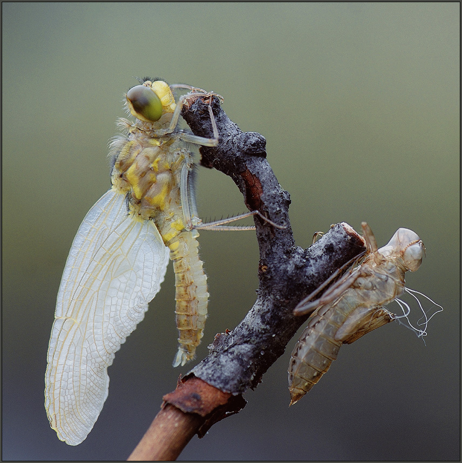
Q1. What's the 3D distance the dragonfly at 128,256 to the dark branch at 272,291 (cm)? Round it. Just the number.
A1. 2

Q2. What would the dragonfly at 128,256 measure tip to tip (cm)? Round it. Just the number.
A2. 3

